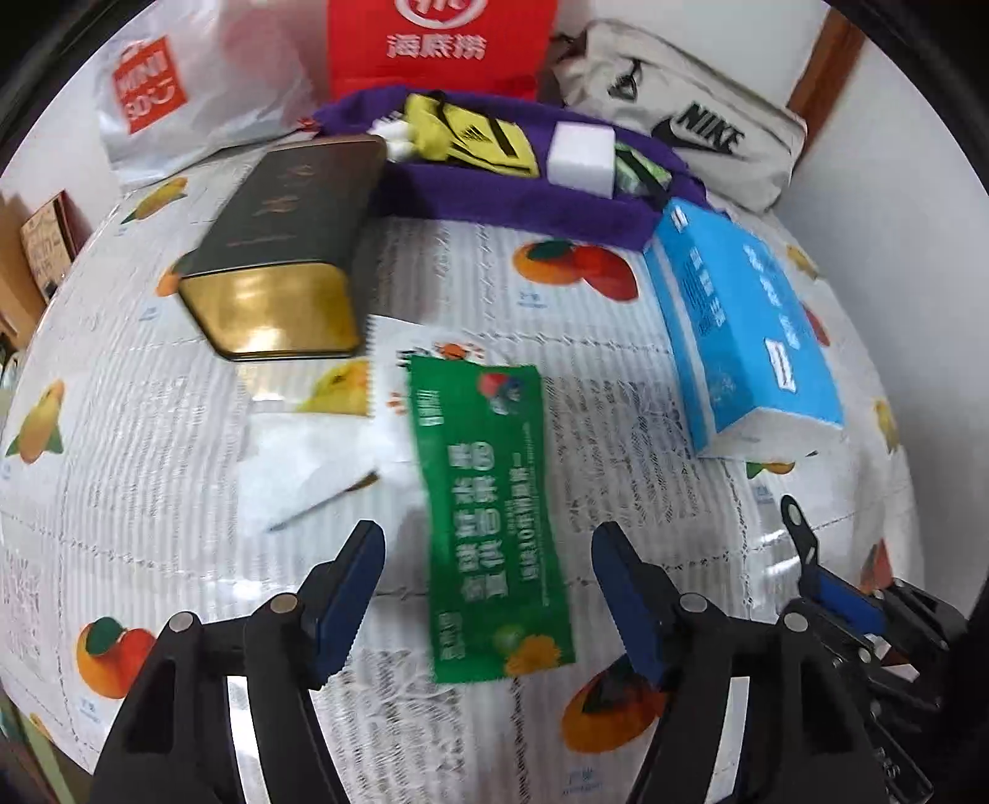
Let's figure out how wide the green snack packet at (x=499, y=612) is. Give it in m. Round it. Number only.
0.04

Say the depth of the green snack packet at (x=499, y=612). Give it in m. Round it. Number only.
0.13

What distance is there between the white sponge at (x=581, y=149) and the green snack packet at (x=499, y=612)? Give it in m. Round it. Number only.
0.31

